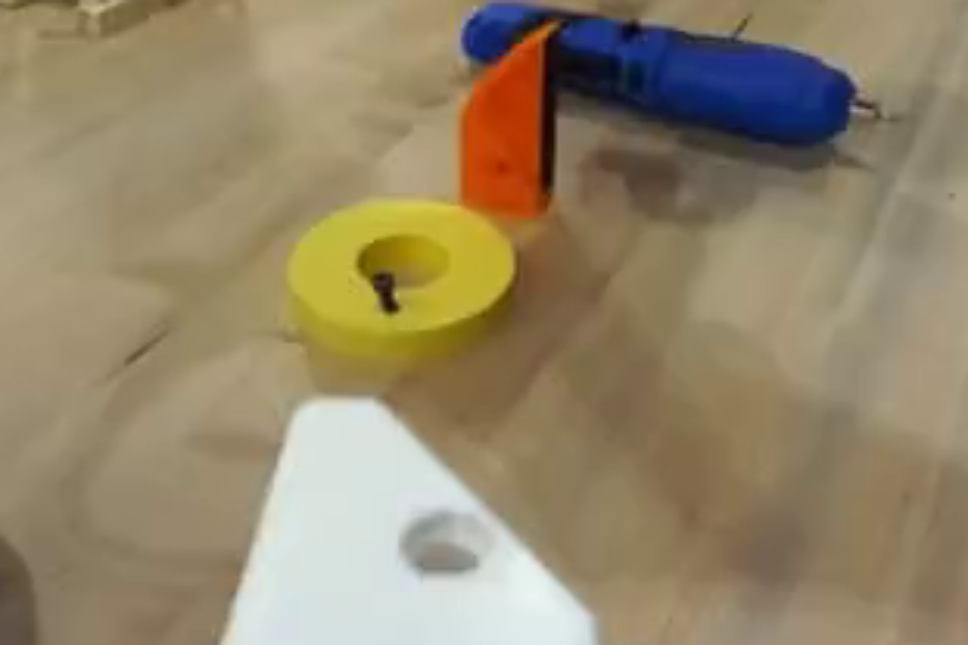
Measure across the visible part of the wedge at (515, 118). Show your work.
Actual span ≈ 4.2 cm
Edge pixels: (458, 116), (555, 121)
Span in pixels = √((555 - 458)² + (121 - 116)²) = 97 px
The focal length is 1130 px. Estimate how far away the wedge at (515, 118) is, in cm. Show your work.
Distance from the camera = focal length · actual span / span in pixels = 1130 · 4.2 / 97 = 48.9 cm
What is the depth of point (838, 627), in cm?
33.6
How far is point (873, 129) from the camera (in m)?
0.584
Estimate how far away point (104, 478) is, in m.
0.371
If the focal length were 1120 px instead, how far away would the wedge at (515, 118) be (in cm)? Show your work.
Distance from the camera = focal length · actual span / span in pixels = 1120 · 4.2 / 97 = 48.5 cm
